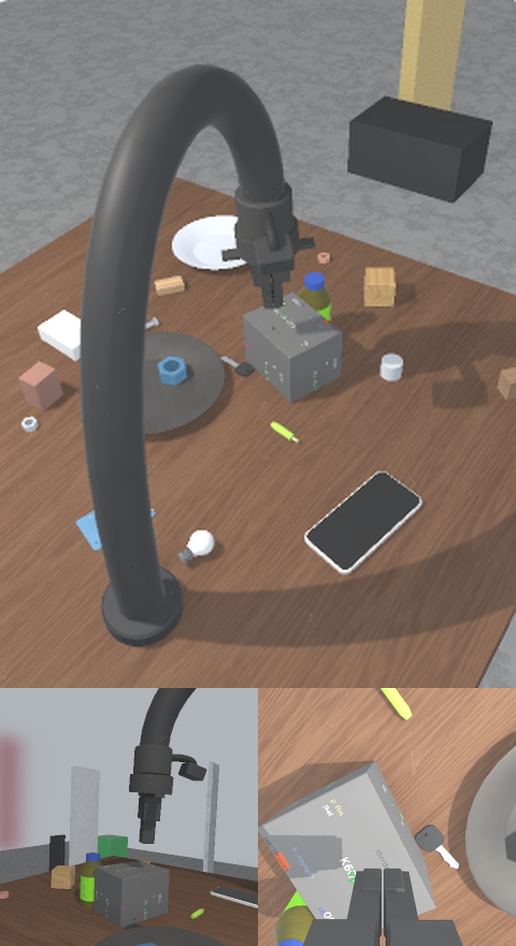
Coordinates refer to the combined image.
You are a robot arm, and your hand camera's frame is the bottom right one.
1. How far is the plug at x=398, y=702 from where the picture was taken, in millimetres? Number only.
240
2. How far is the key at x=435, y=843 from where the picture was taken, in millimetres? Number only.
286
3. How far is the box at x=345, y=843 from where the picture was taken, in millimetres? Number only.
195
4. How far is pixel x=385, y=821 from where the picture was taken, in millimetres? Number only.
189
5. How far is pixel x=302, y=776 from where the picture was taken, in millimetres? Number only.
272
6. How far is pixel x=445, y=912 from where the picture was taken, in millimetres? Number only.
314
